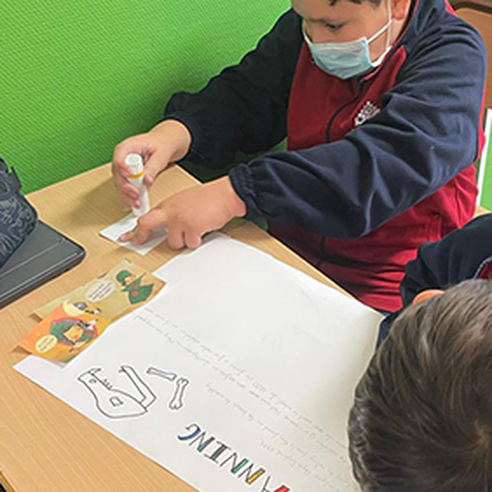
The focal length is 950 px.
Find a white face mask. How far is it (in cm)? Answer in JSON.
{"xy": [351, 53], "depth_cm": 125.6}
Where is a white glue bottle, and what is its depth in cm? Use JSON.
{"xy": [138, 184], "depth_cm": 121.4}
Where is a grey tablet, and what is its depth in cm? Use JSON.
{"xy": [4, 287], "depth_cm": 113.2}
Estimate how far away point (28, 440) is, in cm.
99.9
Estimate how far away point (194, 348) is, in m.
1.086
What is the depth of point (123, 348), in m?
1.085
